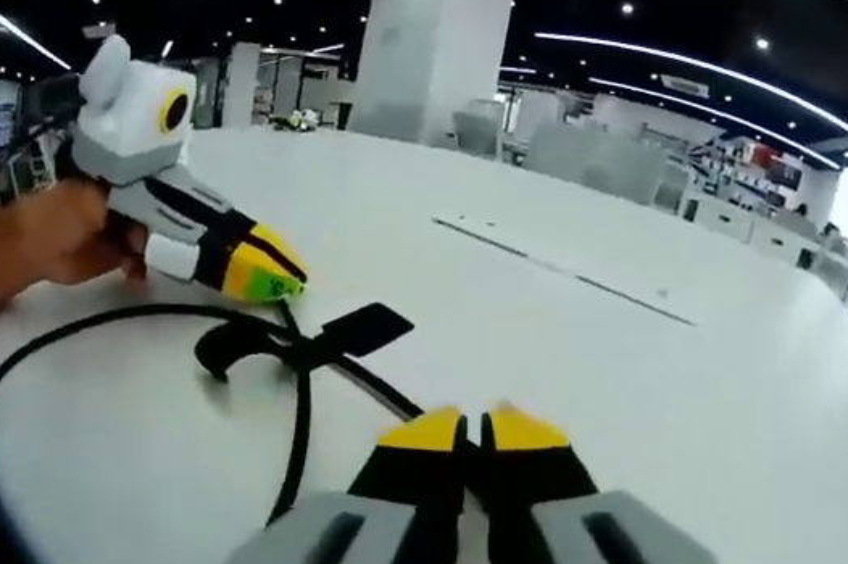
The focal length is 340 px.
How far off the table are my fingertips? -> 2.7 centimeters.
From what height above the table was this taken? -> 12.2 centimeters.
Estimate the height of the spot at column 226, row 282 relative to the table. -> 2.6 centimeters.
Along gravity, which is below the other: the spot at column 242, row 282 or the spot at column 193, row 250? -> The spot at column 242, row 282.
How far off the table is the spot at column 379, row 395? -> 0.0 centimeters.
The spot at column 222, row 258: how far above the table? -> 4.1 centimeters.
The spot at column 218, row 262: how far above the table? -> 3.9 centimeters.
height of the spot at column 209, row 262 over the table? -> 3.9 centimeters.
